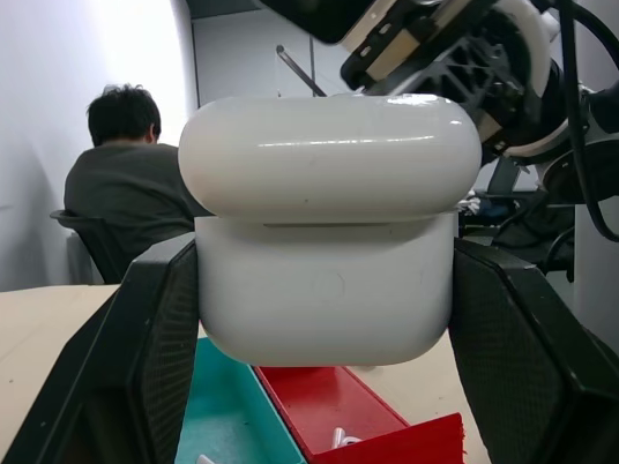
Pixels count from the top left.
How far does the camera sit from pixel (348,346)? Answer in a sentence. The distance from the camera to pixel (348,346) is 87 mm.
What's the z-distance of pixel (566,436) from the camera? Answer in a sentence. From the viewpoint of this photo, pixel (566,436) is 64 mm away.
Tell me how far it is between pixel (362,191) and pixel (501,274). Answer in a sentence. The distance from pixel (362,191) to pixel (501,274) is 27 mm.
What is the distance between the camera and pixel (163,412)? Answer in a sentence. Pixel (163,412) appears at a camera distance of 67 mm.
what's the real distance pixel (348,346) to pixel (400,199)
Answer in a sentence. In the real scene, pixel (348,346) and pixel (400,199) are separated by 30 mm, point to point.
How much distance lies between pixel (163,412) and pixel (566,436), point to point? Answer in a sentence. Measured point to point, pixel (163,412) and pixel (566,436) are 57 mm apart.
Pixel (400,199) is how far from the camera? Answer in a sentence. Relative to the camera, pixel (400,199) sits at a depth of 77 mm.
